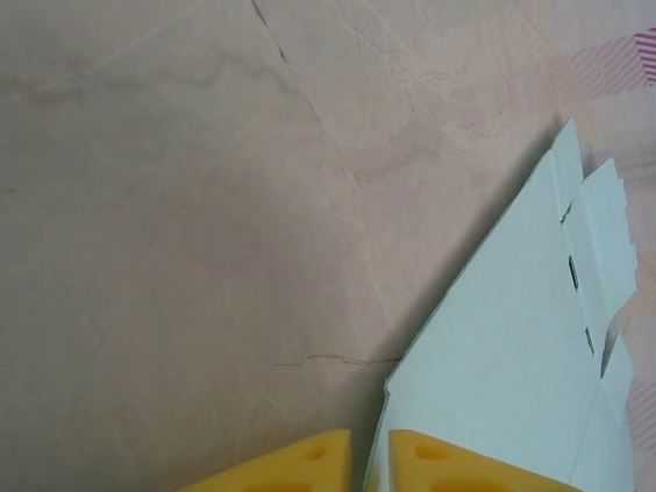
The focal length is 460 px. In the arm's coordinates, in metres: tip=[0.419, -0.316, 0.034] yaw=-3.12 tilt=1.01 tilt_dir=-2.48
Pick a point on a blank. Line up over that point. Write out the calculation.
Blank: at (512, 337)
Going straight down, the gripper lands at: (323, 443)
Error right in the picture ~ 0.098 m
Error up in the picture ~ 0.019 m
Picture right, in the arm's axes = (cos(yaw), sin(yaw)) = (cos(-3.12), sin(-3.12)) = (-1.000, -0.022)
Picture up, in the arm's axes = (-sin(yaw), cos(yaw)) = (0.022, -1.000)
Move = error right * picture right + error up * picture up = 0.098 * (-1.000, -0.022) + 0.019 * (0.022, -1.000) = (-0.098, -0.021) m
Target = tip + move = (0.419, -0.316) + (-0.098, -0.021) = (0.321, -0.337) m
Distance to move = sqrt((-0.098)**2 + (-0.021)**2) = 0.100 m
Lined up before the move (within 0.02 m)? 0.100 >= 0.02, so no
